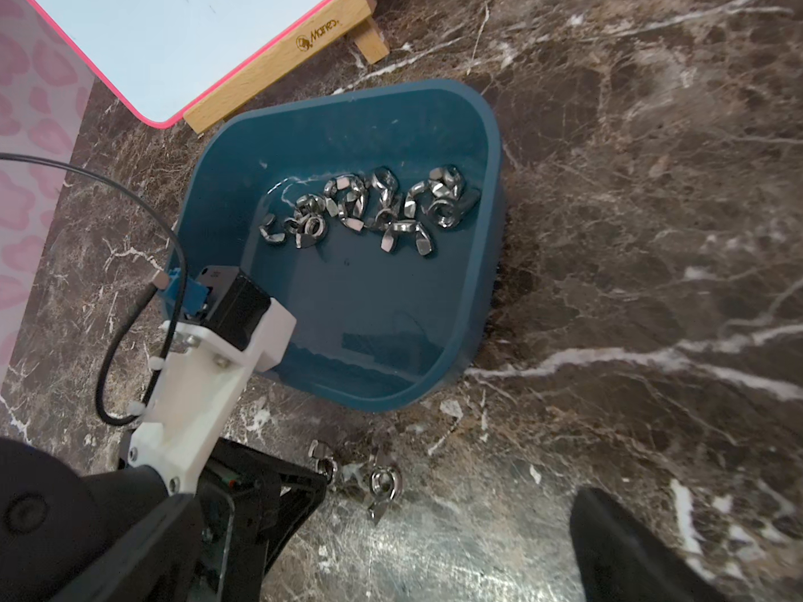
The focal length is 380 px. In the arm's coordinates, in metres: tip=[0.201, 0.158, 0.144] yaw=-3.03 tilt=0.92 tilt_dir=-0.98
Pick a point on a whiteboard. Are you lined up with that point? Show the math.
Whiteboard: pixel (168, 21)
Spot straight below the gripper: (509, 475)
Gap right in the image ≈ -0.212 m
Gap up in the image ≈ 0.311 m
Image right, in the arm's axes = (cos(yaw), sin(yaw)) = (cos(-3.03), sin(-3.03)) = (-0.994, -0.111)
Image up, in the arm's axes = (-sin(yaw), cos(yaw)) = (0.111, -0.994)
Move = gap right × image right + gap up × image up = -0.212 × (-0.994, -0.111) + 0.311 × (0.111, -0.994) = (0.245, -0.286) m
Goal = tip + move = (0.201, 0.158) + (0.245, -0.286) = (0.446, -0.128) m
Length of the move = √(0.245² + (-0.286)²) = 0.377 m
Lined up (within 0.02 m)? 0.377 ≥ 0.02, so no
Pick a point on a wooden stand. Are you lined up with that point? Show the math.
Wooden stand: pixel (343, 19)
Spot straight below the gripper: (509, 475)
Gap right in the image ≈ -0.074 m
Gap up in the image ≈ 0.282 m
Image right, in the arm's axes = (cos(yaw), sin(yaw)) = (cos(-3.03), sin(-3.03)) = (-0.994, -0.111)
Image up, in the arm's axes = (-sin(yaw), cos(yaw)) = (0.111, -0.994)
Move = gap right × image right + gap up × image up = -0.074 × (-0.994, -0.111) + 0.282 × (0.111, -0.994) = (0.105, -0.272) m
Goal = tip + move = (0.201, 0.158) + (0.105, -0.272) = (0.306, -0.114) m
Length of the move = √(0.105² + (-0.272)²) = 0.292 m
Lined up (within 0.02 m)? 0.292 ≥ 0.02, so no
